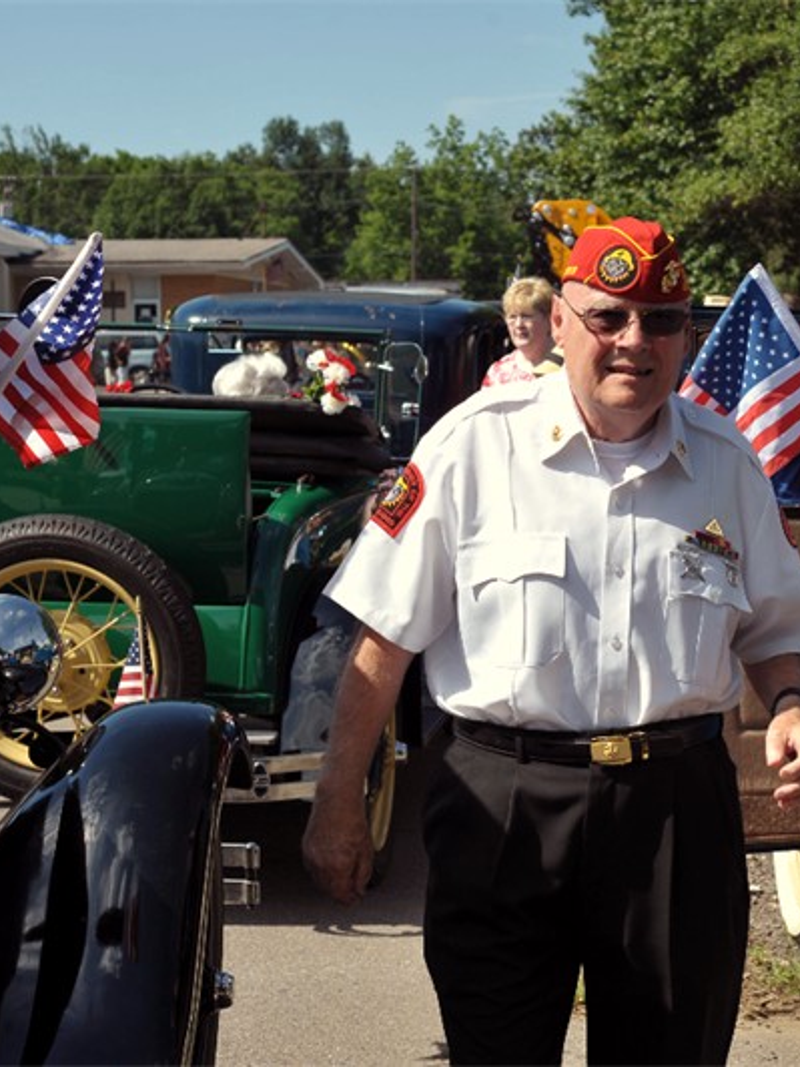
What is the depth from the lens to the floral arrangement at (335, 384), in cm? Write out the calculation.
Opposite edges: (331, 347), (331, 415)
Physical span across the view ≈ 32.9 cm
Span in the image = 415 - 347 = 68 px
Focal length ≈ 1870 px
Distance from the camera = focal length · physical span / span in the image = 1870 · 32.9 / 68 = 904.8 cm
